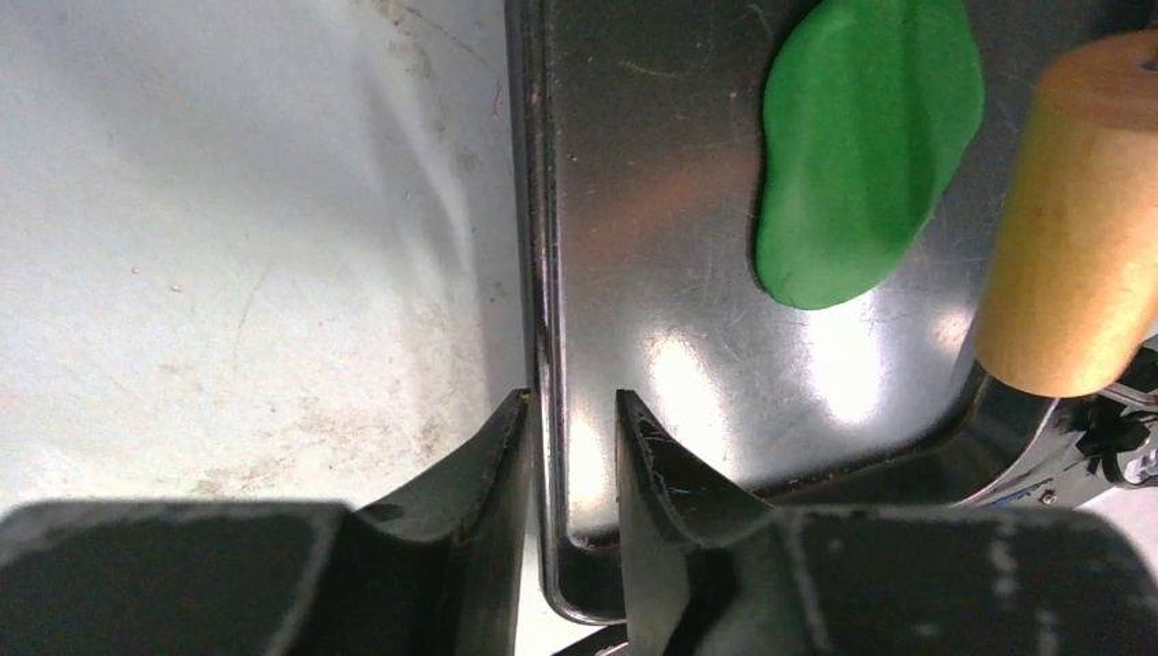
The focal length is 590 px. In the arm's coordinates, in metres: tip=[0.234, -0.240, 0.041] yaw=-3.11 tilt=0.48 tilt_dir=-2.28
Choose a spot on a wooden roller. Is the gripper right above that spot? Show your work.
Wooden roller: pixel (1071, 293)
Going straight down, the gripper lands at: (542, 343)
Offset right in the picture ≈ 0.123 m
Offset up in the picture ≈ 0.024 m
Picture right, in the arm's axes = (cos(yaw), sin(yaw)) = (cos(-3.11), sin(-3.11)) = (-1.000, -0.032)
Picture up, in the arm's axes = (-sin(yaw), cos(yaw)) = (0.032, -1.000)
Move = offset right × picture right + offset up × picture up = 0.123 × (-1.000, -0.032) + 0.024 × (0.032, -1.000) = (-0.122, -0.028) m
New position = tip + move = (0.234, -0.240) + (-0.122, -0.028) = (0.112, -0.268) m
Distance to move = √((-0.122)² + (-0.028)²) = 0.125 m
Lined up (within 0.02 m)? 0.125 ≥ 0.02, so no
